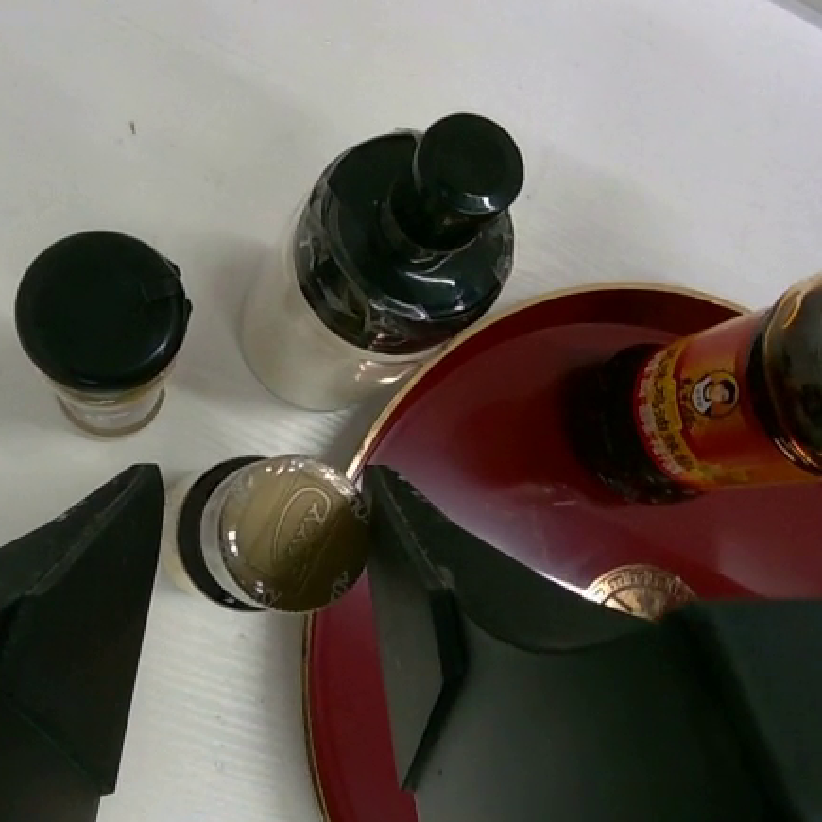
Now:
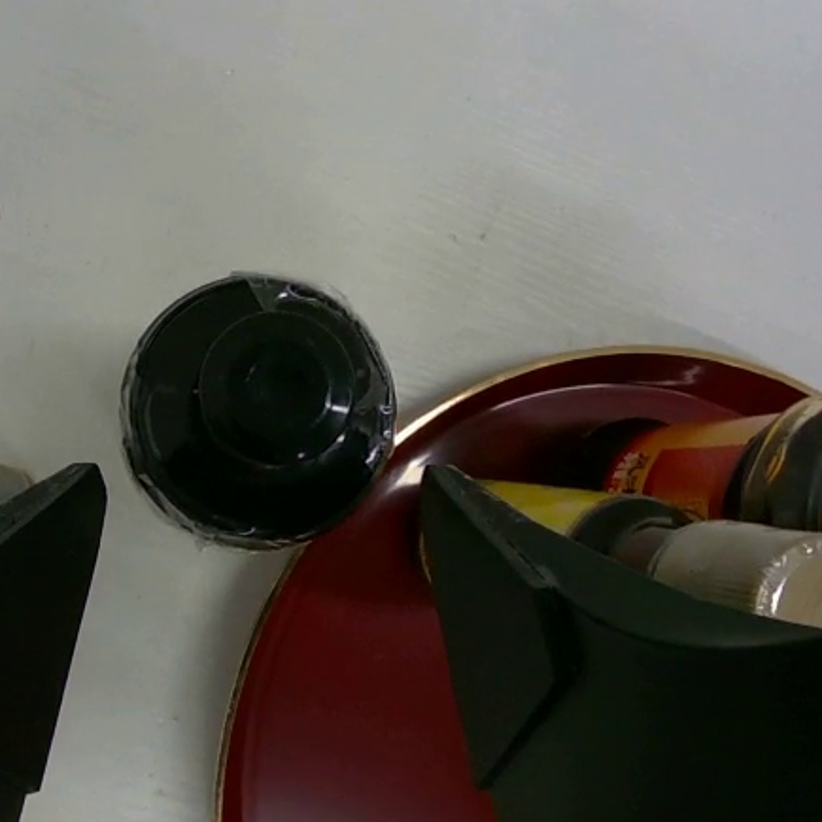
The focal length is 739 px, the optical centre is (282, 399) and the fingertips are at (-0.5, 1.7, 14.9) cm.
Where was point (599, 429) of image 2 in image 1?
[620, 352]
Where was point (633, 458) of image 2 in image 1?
[660, 358]
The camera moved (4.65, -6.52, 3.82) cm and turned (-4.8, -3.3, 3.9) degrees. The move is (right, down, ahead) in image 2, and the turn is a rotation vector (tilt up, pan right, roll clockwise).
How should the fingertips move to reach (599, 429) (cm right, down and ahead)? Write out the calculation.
Match in image 1: (620, 352)
Lens distortion: small
With the camera's turn undone = (620, 352) rotated by (4.8, 3.3, -3.9) degrees = (670, 262)
Shift in y = 262 - 429 = -167 px
Pixels from centre = 262 - 399 = -137 px
Depth = (focal length * move down - pixels from centre * move ahead) / shift = (739 * (-6.52) - (-137) * 3.82) / (-167) = (-4818.28 - (-523.34)) / (-167) = -4294.94 / (-167) = 25.7 cm
Right of the camera = (x - centre x) * depth / focal length = (599 - 282) * 25.7 / 739 = 11.0 cm
Down from the camera = (y - centre y) * depth / focal length = (429 - 399) * 25.7 / 739 = 1.0 cm
Offset = (right, down, depth) - fingertips = (11.0, 1.0, 25.7) - (-0.5, 1.7, 14.9) = (11.5, -0.7, 10.8) cm
Between the fingers? no
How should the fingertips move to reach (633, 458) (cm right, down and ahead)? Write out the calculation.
Match in image 1: (660, 358)
Lens distortion: small
With the camera's turn undone = (660, 358) rotated by (4.8, 3.3, -3.9) degrees = (713, 265)
Shift in y = 265 - 458 = -193 px
Pixels from centre = 265 - 399 = -134 px
Depth = (focal length * move down - pixels from centre * move ahead) / shift = (739 * (-6.52) - (-134) * 3.82) / (-193) = (-4818.28 - (-511.88)) / (-193) = -4306.4 / (-193) = 22.3 cm
Right of the camera = (x - centre x) * depth / focal length = (633 - 282) * 22.3 / 739 = 10.6 cm
Down from the camera = (y - centre y) * depth / focal length = (458 - 399) * 22.3 / 739 = 1.8 cm
Offset = (right, down, depth) - fingertips = (10.6, 1.8, 22.3) - (-0.5, 1.7, 14.9) = (11.1, 0.1, 7.4) cm
Between the fingers? no
